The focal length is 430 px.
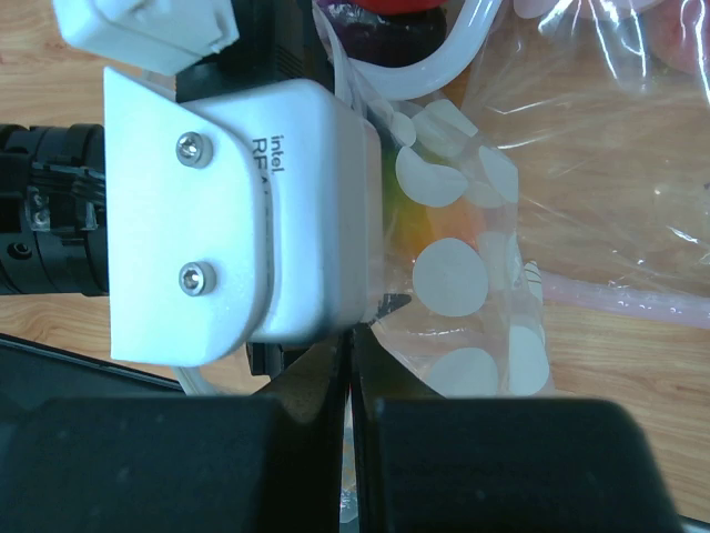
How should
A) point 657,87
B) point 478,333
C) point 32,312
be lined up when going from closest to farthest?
1. point 478,333
2. point 657,87
3. point 32,312

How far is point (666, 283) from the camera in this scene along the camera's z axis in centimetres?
24.3

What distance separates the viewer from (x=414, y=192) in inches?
6.55

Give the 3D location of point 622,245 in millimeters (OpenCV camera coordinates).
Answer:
(160, -11, 250)

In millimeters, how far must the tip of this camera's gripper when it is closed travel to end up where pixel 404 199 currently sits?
54

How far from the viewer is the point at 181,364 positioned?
0.071 metres

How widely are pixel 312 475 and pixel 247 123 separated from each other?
0.052m

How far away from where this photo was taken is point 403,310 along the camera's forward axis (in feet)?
0.523

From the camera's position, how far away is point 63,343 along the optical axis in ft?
1.264

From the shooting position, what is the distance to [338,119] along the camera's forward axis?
6.7 centimetres

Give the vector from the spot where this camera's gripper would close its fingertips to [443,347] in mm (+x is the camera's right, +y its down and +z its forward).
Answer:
(35, 10, 9)

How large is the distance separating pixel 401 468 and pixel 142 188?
6.1 cm

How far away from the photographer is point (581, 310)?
260 millimetres

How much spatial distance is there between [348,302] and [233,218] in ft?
0.075

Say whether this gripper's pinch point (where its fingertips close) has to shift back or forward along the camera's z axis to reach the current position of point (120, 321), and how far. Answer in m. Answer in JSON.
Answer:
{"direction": "back", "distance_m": 0.075}

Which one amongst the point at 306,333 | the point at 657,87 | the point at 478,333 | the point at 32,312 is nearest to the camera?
the point at 306,333

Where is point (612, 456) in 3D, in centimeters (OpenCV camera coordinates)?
(1.9, 1.4, 3.1)

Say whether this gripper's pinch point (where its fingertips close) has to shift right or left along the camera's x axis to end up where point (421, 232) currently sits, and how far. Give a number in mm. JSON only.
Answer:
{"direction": "right", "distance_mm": 28}

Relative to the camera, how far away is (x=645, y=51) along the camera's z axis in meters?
0.243

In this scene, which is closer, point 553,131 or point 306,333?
point 306,333

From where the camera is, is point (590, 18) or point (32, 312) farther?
point (32, 312)

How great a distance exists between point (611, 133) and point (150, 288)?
0.271m

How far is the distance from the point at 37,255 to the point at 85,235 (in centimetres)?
1.5

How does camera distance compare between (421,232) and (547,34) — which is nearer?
(421,232)

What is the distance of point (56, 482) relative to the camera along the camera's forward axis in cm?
3.1

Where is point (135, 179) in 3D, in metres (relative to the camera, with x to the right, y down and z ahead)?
(-0.036, -0.014, 0.071)

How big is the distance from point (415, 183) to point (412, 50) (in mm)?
97
